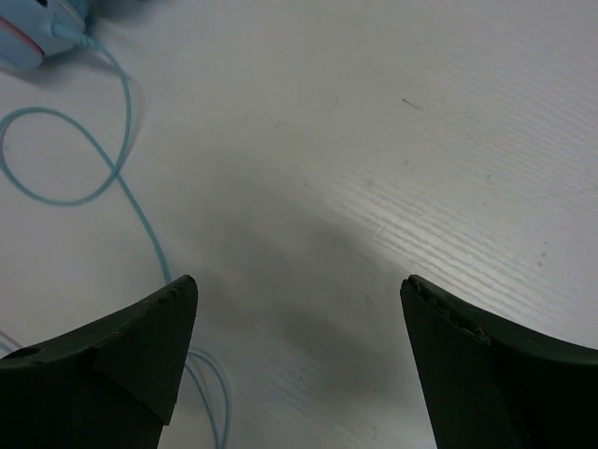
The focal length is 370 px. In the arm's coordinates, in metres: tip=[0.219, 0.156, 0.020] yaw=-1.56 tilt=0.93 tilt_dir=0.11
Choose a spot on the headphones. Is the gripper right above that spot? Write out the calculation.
Headphones: at (28, 21)
Going straight down, the gripper lands at: (308, 280)
Error right in the image ~ -0.132 m
Error up in the image ~ 0.126 m
Image right, in the arm's axes = (cos(yaw), sin(yaw)) = (cos(-1.56), sin(-1.56)) = (0.011, -1.000)
Image up, in the arm's axes = (-sin(yaw), cos(yaw)) = (1.000, 0.011)
Move = error right * image right + error up * image up = -0.132 * (0.011, -1.000) + 0.126 * (1.000, 0.011) = (0.125, 0.133) m
Target = tip + move = (0.219, 0.156) + (0.125, 0.133) = (0.344, 0.289) m
Distance to move = sqrt(0.125**2 + 0.133**2) = 0.183 m
Lined up (within 0.02 m)? 0.183 >= 0.02, so no
